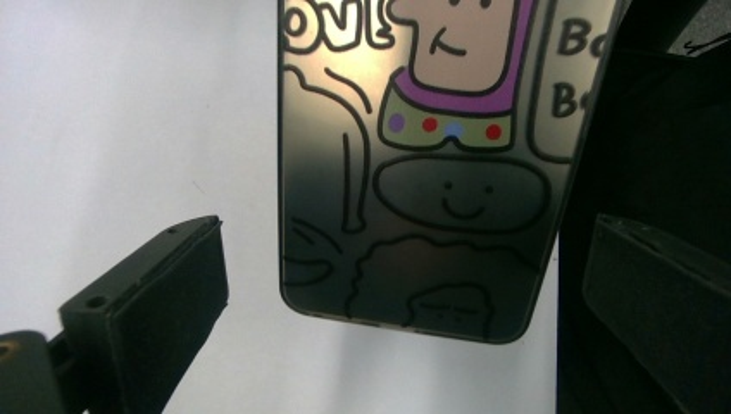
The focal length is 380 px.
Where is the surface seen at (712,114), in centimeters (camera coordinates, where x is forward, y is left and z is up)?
(19.7, -18.4, 4.9)

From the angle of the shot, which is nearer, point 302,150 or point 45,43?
point 302,150

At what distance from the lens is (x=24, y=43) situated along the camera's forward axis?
237 mm

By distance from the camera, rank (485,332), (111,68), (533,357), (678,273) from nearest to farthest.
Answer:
1. (678,273)
2. (485,332)
3. (533,357)
4. (111,68)

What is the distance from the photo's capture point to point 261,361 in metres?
0.182

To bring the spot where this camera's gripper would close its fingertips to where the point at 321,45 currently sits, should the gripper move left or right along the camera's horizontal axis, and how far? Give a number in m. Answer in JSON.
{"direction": "left", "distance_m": 0.021}

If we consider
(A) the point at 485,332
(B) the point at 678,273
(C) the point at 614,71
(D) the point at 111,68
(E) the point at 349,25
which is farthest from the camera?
(C) the point at 614,71

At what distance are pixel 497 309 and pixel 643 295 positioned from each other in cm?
4.3

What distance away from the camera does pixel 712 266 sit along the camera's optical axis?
6.2 centimetres

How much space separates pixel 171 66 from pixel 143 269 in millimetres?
205

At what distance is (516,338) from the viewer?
11.4 centimetres

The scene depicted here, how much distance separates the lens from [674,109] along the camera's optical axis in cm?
21.9

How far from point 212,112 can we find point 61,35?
120 mm

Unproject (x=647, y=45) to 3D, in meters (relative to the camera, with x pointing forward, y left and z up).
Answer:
(0.438, -0.333, 0.191)

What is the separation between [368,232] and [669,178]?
190mm

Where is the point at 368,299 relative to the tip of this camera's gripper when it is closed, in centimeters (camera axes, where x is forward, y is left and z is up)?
(0.2, 0.9, -2.1)

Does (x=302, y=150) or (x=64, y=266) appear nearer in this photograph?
(x=302, y=150)

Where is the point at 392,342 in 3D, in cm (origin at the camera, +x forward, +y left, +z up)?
(18.0, -1.3, -6.5)

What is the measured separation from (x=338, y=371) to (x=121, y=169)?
0.164 m

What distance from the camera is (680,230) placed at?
190 millimetres

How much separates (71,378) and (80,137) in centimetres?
21.9

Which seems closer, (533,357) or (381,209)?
(381,209)

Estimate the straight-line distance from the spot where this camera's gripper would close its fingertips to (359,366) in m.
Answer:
0.095

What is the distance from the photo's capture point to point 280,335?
0.605 ft

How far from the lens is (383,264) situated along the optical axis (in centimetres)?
11.0

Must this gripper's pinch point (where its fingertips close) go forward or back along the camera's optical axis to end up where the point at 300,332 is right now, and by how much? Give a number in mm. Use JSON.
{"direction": "forward", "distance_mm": 71}

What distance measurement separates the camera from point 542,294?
18.0 centimetres
